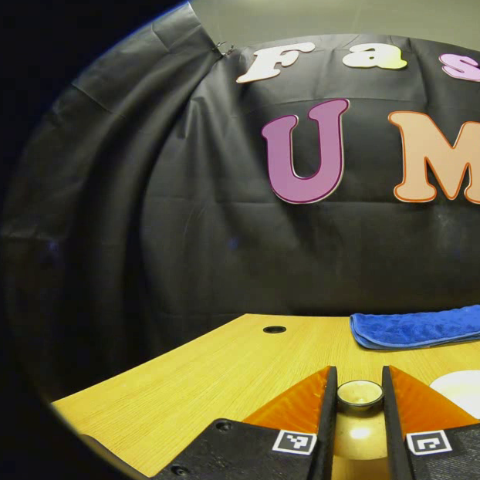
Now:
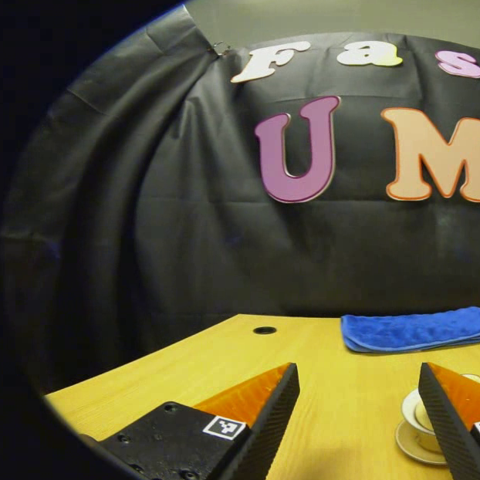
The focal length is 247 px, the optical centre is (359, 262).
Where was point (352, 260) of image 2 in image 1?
[359, 260]
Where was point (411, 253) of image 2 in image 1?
[417, 253]
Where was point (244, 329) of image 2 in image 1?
[253, 328]
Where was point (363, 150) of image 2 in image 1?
[371, 153]
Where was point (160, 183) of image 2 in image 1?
[167, 183]
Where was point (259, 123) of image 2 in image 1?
[266, 124]
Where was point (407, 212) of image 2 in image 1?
[413, 213]
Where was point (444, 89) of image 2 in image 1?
[447, 93]
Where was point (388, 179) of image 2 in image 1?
[395, 181]
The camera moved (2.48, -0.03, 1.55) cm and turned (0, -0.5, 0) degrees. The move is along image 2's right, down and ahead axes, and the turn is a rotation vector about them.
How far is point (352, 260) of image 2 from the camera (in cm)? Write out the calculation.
Same point in image 1: (359, 260)
Lens distortion: small
Without the rotation = (359, 260) rotated by (0, 0.5, 0) degrees = (361, 260)
Parallax in x = 361 - 352 = 9 px, too small to triangulate
Estimated depth ~ 64.0 cm
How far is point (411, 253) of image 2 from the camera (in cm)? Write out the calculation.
Same point in image 1: (417, 253)
Lens distortion: small
Without the rotation = (417, 253) rotated by (0, 0.5, 0) degrees = (419, 253)
Parallax in x = 419 - 411 = 8 px, too small to triangulate
Estimated depth ~ 63.2 cm
